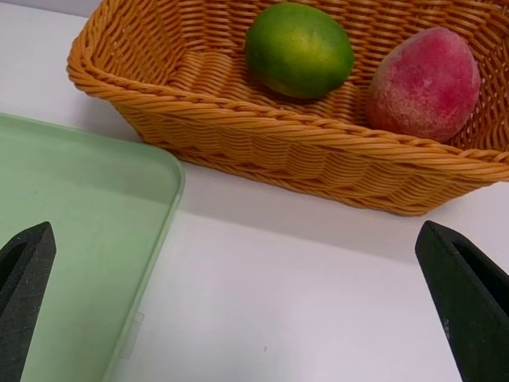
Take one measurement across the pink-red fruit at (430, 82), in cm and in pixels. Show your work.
True size: about 6.7 cm
Edges: (375, 72), (478, 91)
Apparent size = sqrt((478 - 375)^2 + (91 - 72)^2) = 105 px
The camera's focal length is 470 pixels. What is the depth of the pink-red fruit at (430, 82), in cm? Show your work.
Distance from the camera = focal length * true size / apparent size = 470 * 6.7 / 105 = 30.0 cm
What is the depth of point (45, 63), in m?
0.427
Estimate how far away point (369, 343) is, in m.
0.285
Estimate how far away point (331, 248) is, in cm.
32.2
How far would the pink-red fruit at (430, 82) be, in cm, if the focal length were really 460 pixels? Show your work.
Distance from the camera = focal length * true size / apparent size = 460 * 6.7 / 105 = 29.4 cm
